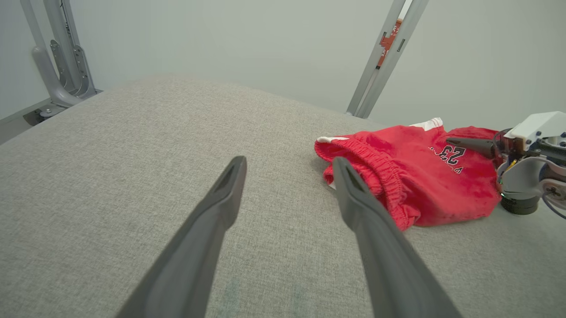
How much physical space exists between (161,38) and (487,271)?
91.4cm

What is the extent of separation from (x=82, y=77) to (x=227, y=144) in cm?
90.7

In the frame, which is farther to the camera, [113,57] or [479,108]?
[113,57]

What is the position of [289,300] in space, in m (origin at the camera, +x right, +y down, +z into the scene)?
(0.005, 0.112, 0.159)

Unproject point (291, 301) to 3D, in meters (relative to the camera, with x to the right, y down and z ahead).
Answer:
(0.006, 0.113, 0.159)

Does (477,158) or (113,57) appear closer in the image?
(477,158)

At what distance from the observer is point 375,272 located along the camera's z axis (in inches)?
2.42

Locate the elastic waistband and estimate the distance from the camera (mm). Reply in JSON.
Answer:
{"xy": [376, 168], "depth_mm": 200}

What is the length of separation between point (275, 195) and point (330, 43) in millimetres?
570

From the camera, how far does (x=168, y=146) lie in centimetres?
24.9

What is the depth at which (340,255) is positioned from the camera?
0.190 metres

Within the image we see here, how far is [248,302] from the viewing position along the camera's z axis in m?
0.155

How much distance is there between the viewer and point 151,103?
12.60 inches

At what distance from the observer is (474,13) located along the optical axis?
0.532 meters

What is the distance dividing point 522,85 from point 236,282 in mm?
935

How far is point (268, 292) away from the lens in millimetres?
161

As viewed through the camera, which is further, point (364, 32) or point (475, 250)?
point (364, 32)

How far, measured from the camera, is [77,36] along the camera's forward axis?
0.708m
